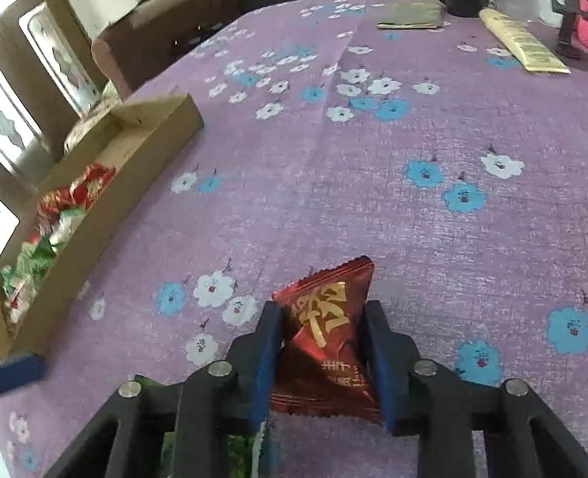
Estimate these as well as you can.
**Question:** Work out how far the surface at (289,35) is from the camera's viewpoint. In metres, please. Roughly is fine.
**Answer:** 0.39 metres

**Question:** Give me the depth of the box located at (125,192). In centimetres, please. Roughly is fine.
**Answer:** 23 centimetres

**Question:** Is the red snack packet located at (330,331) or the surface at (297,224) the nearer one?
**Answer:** the red snack packet located at (330,331)

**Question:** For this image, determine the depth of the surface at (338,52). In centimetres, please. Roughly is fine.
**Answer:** 29 centimetres

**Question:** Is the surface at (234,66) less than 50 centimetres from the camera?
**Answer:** yes

